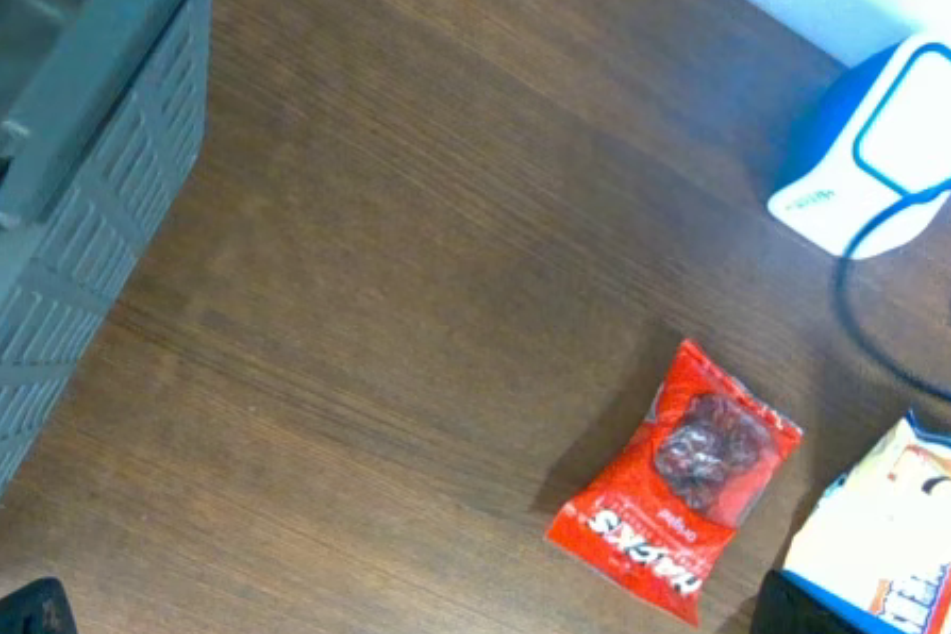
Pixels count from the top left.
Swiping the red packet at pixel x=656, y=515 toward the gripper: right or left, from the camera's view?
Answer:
Left
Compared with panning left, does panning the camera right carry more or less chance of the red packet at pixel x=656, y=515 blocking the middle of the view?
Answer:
More
